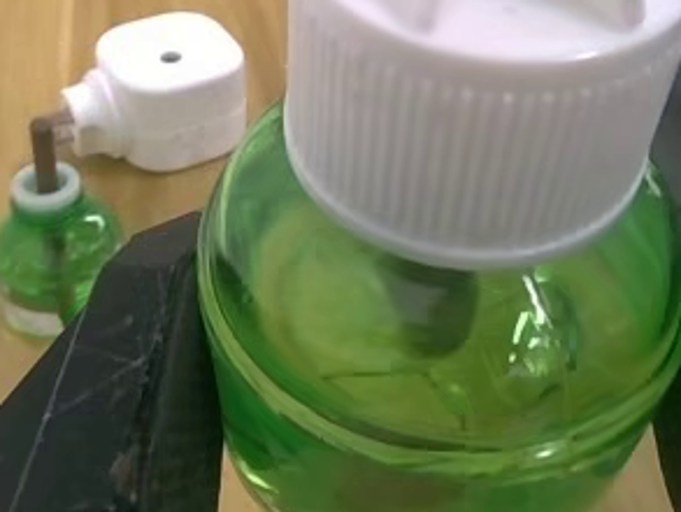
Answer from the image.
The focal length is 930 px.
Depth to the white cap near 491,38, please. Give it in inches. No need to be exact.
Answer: 2 in from the camera.
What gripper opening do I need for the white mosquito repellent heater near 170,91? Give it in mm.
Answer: About 69 mm.
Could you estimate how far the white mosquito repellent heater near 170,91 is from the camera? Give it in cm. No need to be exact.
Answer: Estimated at 34 cm.
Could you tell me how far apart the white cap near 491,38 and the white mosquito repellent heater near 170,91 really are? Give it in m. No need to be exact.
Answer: I'd say 0.30 m.
